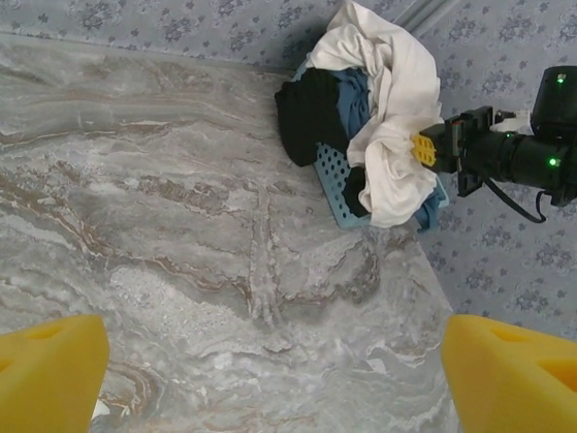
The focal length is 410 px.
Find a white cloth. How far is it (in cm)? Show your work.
Pixel: (362, 40)
Edges: (346, 0), (423, 199)
Size in the image = √((423 − 346)² + (199 − 0)²) = 213 px
Physical size ≈ 33.6 cm
Distance = focal length × physical size / size in the image = 410 × 33.6 / 213 = 64.7 cm
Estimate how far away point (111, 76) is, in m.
0.527
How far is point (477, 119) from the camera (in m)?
0.481
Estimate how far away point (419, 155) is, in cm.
54.8
